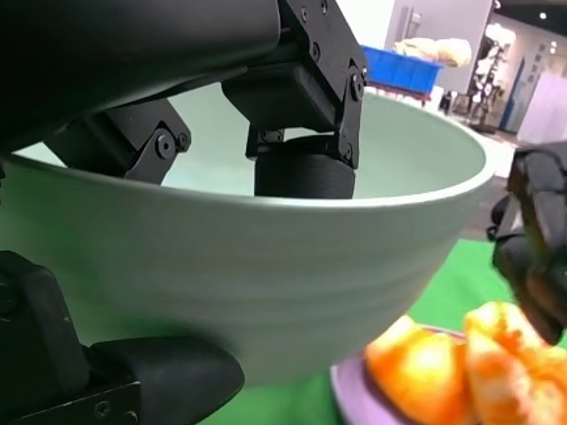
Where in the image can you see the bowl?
[257,269]

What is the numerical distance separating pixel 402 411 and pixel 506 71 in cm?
560.6

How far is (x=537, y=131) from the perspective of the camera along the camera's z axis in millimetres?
5428

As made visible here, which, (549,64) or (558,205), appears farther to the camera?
(549,64)

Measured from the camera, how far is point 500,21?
5138 millimetres

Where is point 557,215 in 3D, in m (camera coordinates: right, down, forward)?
(0.143, 0.002, 0.265)

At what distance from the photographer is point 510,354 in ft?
1.10

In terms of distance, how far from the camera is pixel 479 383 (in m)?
0.32

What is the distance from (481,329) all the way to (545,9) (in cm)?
580.3

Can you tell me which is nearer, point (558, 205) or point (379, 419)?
point (558, 205)

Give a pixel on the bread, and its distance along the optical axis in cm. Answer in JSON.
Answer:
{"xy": [481, 382], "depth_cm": 32.2}

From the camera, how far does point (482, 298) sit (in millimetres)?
590

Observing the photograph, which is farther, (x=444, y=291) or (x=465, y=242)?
(x=465, y=242)

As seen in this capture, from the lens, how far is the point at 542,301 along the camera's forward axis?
0.925 feet

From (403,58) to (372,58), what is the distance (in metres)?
0.07

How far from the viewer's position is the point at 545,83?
5253 mm

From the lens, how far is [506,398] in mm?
312

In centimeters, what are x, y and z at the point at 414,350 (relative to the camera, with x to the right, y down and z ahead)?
(9.6, 10.1, 37.8)

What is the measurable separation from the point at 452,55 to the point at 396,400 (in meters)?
1.00
